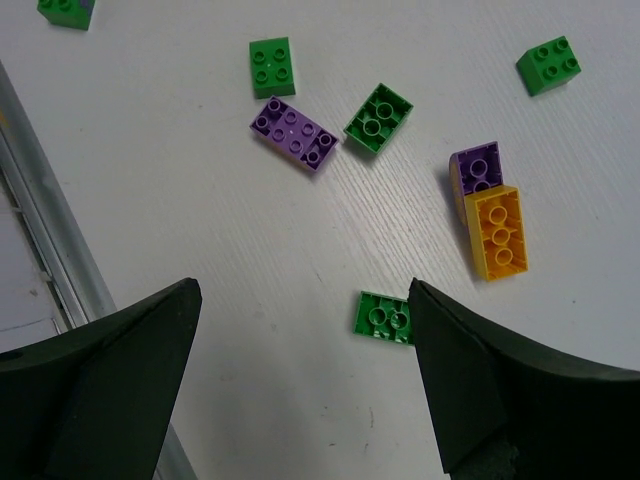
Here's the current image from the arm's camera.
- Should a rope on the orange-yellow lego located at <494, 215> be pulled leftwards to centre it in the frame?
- yes
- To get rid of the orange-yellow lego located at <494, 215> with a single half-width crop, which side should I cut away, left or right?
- right
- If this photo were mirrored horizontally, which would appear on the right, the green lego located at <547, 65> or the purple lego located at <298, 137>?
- the purple lego
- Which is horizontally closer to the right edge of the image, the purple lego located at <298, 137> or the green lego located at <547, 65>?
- the green lego
